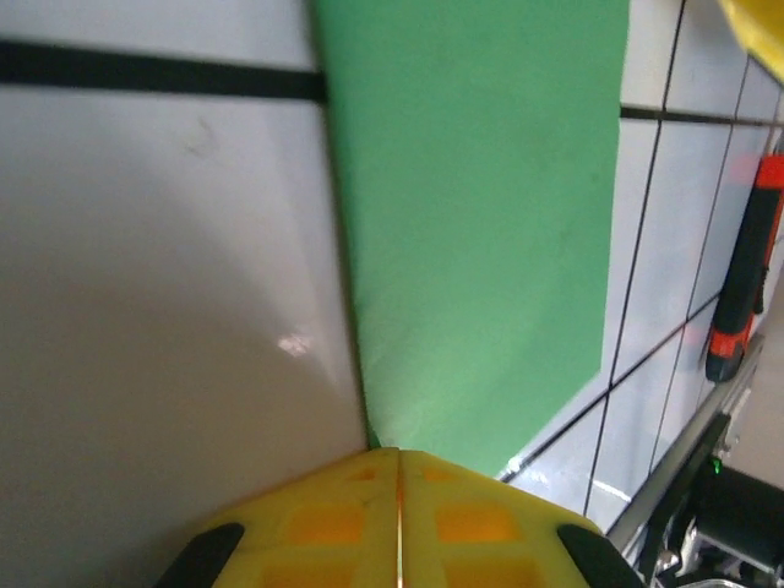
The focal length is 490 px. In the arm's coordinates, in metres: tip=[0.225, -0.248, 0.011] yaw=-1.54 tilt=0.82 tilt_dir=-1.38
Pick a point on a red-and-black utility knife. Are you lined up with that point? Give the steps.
Red-and-black utility knife: at (739, 305)
Going straight down, the gripper lands at: (386, 466)
Offset right in the image ≈ 0.293 m
Offset up in the image ≈ -0.042 m (measured parallel to the ground, though from here the point appears above the landing spot)
Image right, in the arm's axes = (cos(yaw), sin(yaw)) = (cos(-1.54), sin(-1.54)) = (0.031, -1.000)
Image up, in the arm's axes = (-sin(yaw), cos(yaw)) = (1.000, 0.031)
Move = offset right × image right + offset up × image up = 0.293 × (0.031, -1.000) + (-0.042) × (1.000, 0.031) = (-0.033, -0.294) m
Goal = tip + move = (0.225, -0.248) + (-0.033, -0.294) = (0.192, -0.542) m
Length of the move = √((-0.033)² + (-0.294)²) = 0.296 m
Lined up (within 0.02 m)? 0.296 ≥ 0.02, so no
